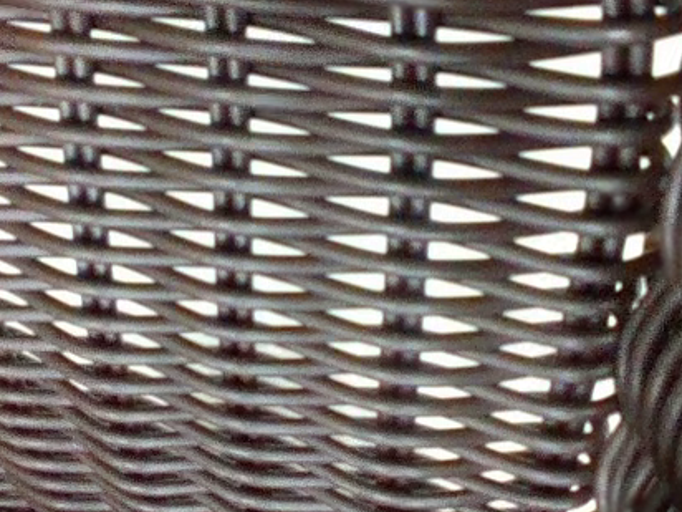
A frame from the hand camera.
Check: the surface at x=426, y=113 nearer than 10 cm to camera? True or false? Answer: false
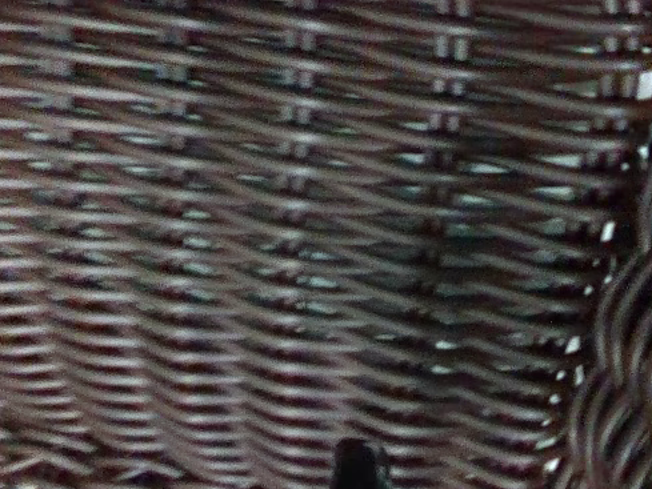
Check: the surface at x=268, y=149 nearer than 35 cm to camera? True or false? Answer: true
